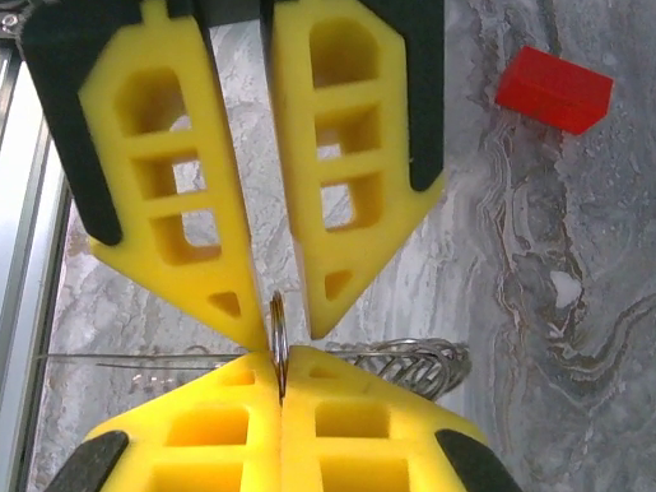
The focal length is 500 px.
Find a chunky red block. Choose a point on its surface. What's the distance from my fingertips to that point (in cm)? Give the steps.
Where the fingertips would meet: pixel (281, 376), depth ≈ 9.3 cm
Chunky red block: pixel (547, 88), depth ≈ 30.8 cm
Ahead = object depth - fingertip depth = 30.8 - 9.3 = 21.5 cm
Right of the fingertips ≈ 16.8 cm
Down from the fingertips ≈ -9.7 cm
Straight-line distance = √(ahead² + right² + down²) = √(21.5² + 16.8² + (-9.7)²) = 29.0 cm
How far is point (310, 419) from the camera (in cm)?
6.8
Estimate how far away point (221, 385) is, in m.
0.077
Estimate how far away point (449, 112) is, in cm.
33.1
